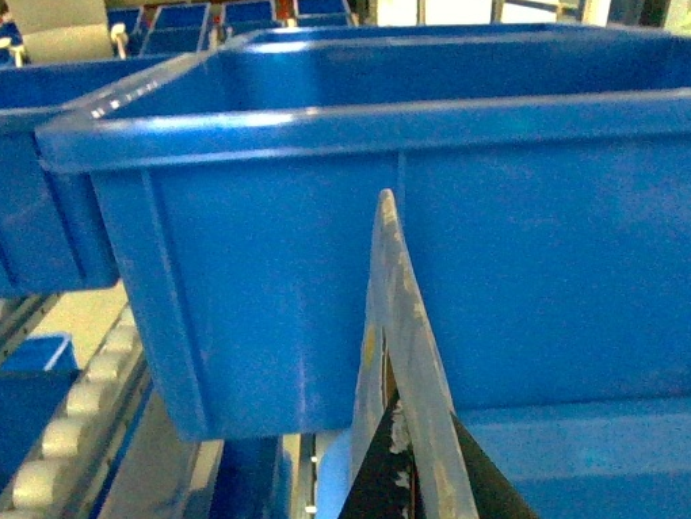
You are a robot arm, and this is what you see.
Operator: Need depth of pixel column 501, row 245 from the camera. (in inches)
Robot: 9.3 in
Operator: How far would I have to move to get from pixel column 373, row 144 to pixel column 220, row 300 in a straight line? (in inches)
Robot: 3.8 in
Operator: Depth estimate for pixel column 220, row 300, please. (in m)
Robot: 0.243 m
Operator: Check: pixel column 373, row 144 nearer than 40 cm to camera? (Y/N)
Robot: Y
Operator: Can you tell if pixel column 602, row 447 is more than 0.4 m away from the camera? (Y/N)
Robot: N
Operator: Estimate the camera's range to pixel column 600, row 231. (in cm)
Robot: 23.6 cm
